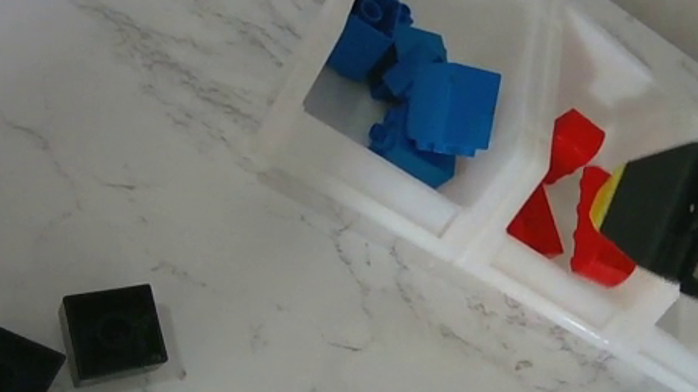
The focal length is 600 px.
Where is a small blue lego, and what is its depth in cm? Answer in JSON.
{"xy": [433, 169], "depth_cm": 32.2}
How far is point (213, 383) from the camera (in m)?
0.258
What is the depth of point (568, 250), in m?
0.409
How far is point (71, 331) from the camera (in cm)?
21.3
